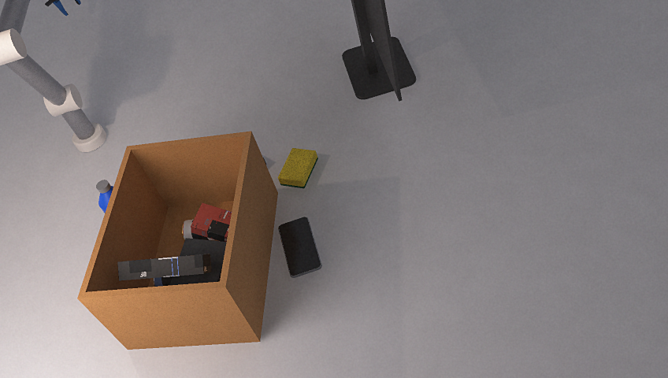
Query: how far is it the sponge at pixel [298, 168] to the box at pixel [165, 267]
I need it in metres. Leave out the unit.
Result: 0.44
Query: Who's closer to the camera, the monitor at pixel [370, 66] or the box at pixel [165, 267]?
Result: box
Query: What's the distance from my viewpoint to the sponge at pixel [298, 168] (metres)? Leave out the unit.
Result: 1.63
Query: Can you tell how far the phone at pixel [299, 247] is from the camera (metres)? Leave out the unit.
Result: 1.51
